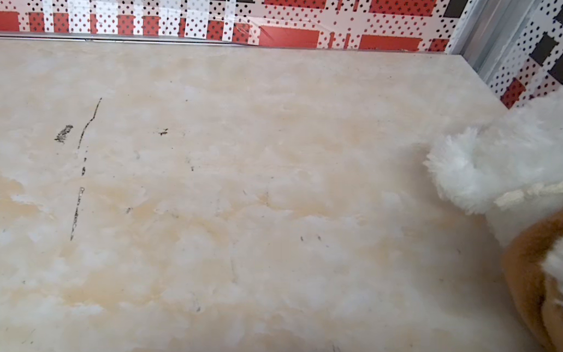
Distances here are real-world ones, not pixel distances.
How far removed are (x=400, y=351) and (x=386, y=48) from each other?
0.362m

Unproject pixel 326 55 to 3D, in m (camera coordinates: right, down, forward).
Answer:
(0.041, -0.116, 0.415)

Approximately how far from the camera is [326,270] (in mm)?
224

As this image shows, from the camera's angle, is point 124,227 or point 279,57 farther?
point 279,57

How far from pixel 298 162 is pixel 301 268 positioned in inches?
3.47

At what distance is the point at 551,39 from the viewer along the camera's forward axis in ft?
1.369

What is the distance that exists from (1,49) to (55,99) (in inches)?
4.60

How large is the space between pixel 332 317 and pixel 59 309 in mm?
145

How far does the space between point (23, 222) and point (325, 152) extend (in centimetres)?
22.0

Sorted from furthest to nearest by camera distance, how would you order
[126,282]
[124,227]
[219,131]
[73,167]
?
[219,131]
[73,167]
[124,227]
[126,282]

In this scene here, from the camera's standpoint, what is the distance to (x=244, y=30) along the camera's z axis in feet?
1.471

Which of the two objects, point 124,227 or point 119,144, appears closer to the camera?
point 124,227

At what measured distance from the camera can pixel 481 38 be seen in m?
0.470

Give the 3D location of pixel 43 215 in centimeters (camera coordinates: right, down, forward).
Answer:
(-15.1, 2.3, 20.6)

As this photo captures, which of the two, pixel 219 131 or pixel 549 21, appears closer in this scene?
pixel 219 131

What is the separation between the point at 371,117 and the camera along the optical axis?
0.345m

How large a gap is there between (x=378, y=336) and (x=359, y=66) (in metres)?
0.272

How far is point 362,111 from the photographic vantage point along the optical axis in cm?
35.1

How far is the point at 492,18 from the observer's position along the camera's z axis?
1.506 ft

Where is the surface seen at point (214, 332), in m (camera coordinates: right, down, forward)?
(-0.034, 0.074, 0.182)

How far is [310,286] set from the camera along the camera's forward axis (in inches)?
8.42

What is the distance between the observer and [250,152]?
285mm

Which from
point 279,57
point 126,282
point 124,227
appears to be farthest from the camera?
point 279,57
